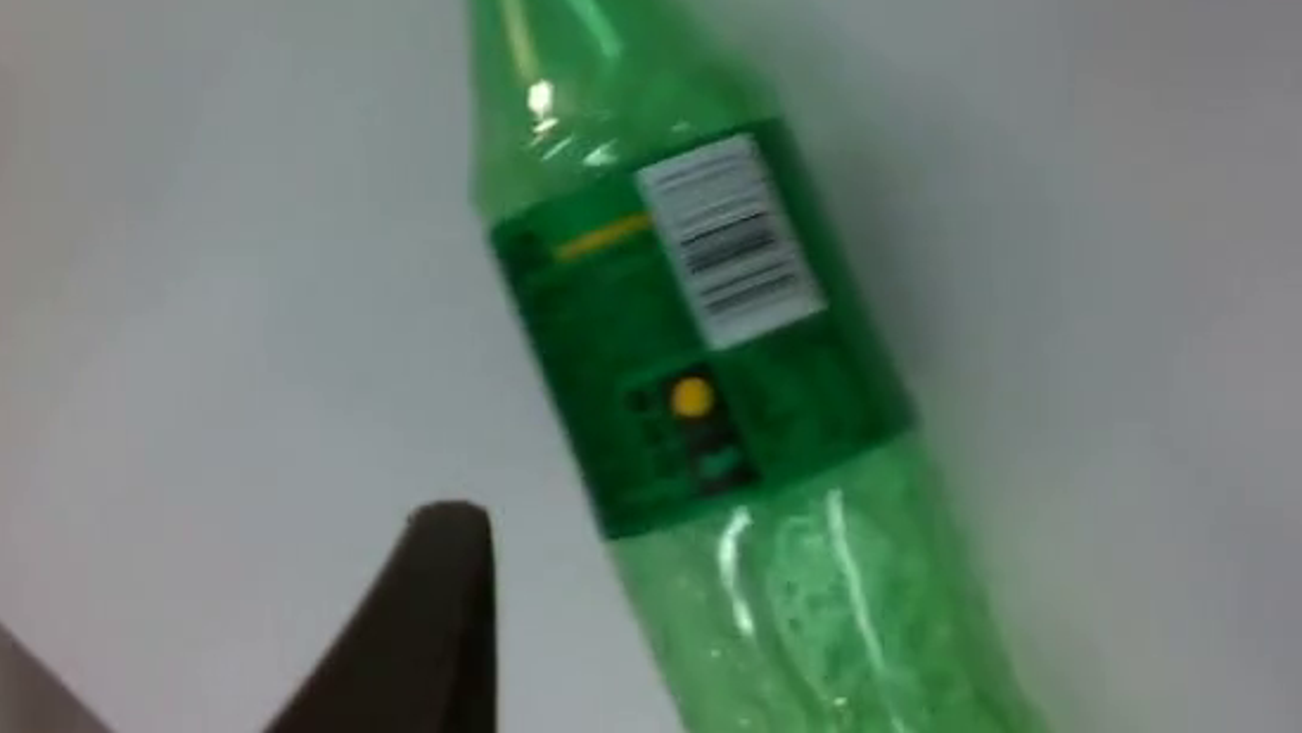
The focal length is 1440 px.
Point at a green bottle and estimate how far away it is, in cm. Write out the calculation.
Position in the image: (715, 364)
Edge pixels: (532, 343), (826, 223)
Span in pixels = sqrt((826 - 532)^2 + (343 - 223)^2) = 318 px
True span ≈ 5.8 cm
Distance from the camera = focal length * true span / span in pixels = 1440 * 5.8 / 318 = 26.3 cm
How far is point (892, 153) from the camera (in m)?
0.294
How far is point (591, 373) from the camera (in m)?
0.250
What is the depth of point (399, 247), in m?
0.316
